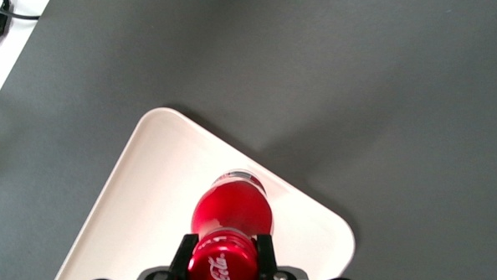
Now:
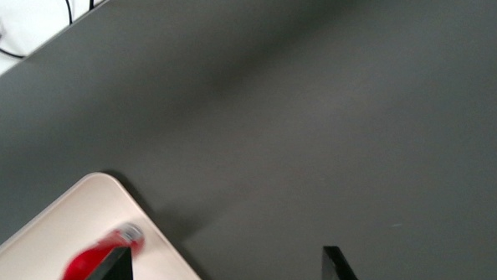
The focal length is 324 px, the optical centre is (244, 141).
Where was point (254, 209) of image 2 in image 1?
[358, 85]
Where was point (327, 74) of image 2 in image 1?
out of view
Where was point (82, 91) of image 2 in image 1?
[107, 25]
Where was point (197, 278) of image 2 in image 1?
[312, 200]
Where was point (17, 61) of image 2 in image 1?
[36, 23]
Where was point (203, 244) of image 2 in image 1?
[306, 153]
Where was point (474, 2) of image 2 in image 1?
out of view
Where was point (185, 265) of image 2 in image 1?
[291, 187]
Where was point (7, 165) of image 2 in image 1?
[61, 137]
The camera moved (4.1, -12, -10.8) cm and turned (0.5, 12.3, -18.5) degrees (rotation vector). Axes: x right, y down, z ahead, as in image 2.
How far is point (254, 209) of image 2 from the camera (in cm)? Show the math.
Same point in image 1: (358, 85)
Lens distortion: small
Corrected for the turn = (358, 85) rotated by (-0.5, -12.3, 18.5) degrees = (296, 117)
Shift in y = 117 − 209 = -92 px
Pixels from centre = 117 − 141 = -24 px
Depth = (focal length × move down − pixels from centre × move ahead) ÷ shift = (324 × (-12) − (-24) × (-10.8)) ÷ (-92) = (-3888 − 259.2) ÷ (-92) = -4147.2 ÷ (-92) = 45.1 cm
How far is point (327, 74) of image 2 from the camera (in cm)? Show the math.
Same point in image 1: out of view, so can't triangulate
Depth ≈ 45.1 cm
